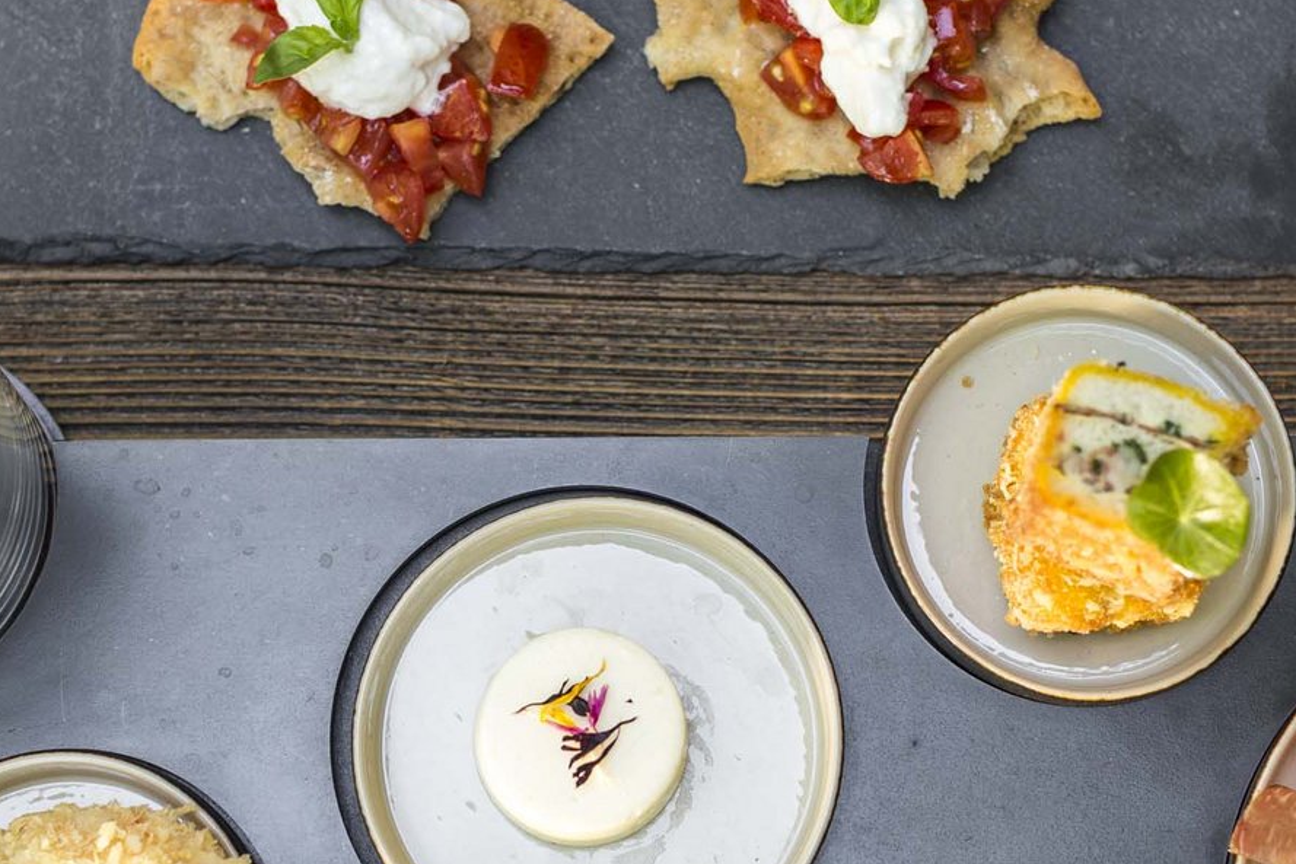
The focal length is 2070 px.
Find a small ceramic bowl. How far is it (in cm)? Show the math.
Location: (716, 794)
Endpoints: (340, 733), (838, 749)
Span in the image = sqrt((838 - 340)^2 + (749 - 733)^2) = 498 px
Actual span ≈ 14.9 cm
Distance = focal length * actual span / span in the image = 2070 * 14.9 / 498 = 61.9 cm
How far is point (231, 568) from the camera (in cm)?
63.7
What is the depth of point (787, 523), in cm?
63.8
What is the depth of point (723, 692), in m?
0.63
